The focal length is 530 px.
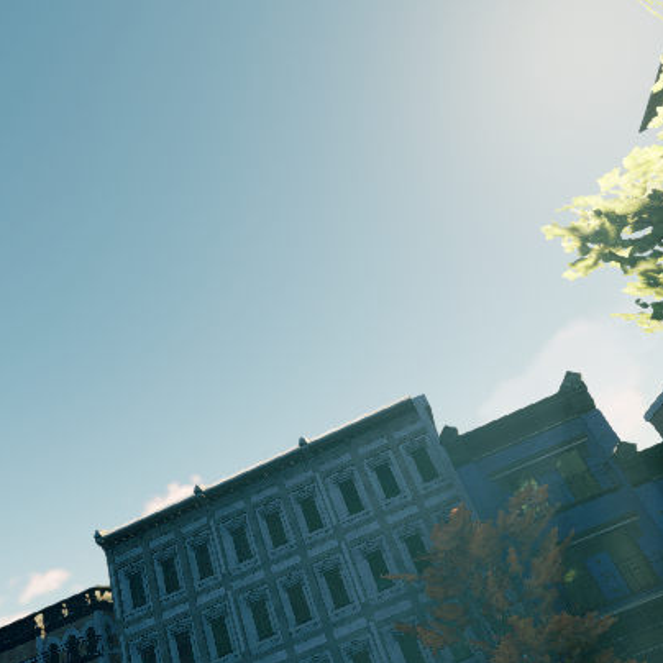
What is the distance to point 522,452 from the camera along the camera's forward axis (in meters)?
19.5

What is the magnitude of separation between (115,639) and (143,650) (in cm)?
335

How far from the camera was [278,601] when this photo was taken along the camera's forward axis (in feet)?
63.4

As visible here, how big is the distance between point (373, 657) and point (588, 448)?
1077 centimetres

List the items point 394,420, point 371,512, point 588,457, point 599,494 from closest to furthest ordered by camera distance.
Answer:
1. point 599,494
2. point 588,457
3. point 371,512
4. point 394,420

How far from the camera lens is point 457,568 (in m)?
17.4

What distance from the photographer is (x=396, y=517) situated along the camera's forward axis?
1980cm

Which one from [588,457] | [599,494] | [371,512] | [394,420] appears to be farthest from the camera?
[394,420]

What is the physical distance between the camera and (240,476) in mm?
21544

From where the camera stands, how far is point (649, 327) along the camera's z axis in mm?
9070

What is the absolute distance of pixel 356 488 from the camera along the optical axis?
68.4 ft

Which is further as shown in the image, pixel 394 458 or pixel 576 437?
pixel 394 458

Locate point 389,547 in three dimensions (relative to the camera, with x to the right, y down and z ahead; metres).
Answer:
(2.19, 8.29, 19.29)

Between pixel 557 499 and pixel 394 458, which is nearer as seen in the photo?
pixel 557 499

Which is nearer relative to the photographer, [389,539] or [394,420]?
[389,539]

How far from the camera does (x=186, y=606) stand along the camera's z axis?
20.1 metres

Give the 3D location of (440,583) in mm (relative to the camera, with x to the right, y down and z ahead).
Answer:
(3666, 8606, 17133)

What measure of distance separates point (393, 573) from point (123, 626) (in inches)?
449

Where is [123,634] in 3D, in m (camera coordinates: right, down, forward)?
(-8.55, 12.55, 20.16)

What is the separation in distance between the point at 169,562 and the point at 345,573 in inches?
304

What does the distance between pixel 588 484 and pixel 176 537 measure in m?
16.4

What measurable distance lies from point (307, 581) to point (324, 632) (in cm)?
191

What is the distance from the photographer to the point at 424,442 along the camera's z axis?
20999 millimetres
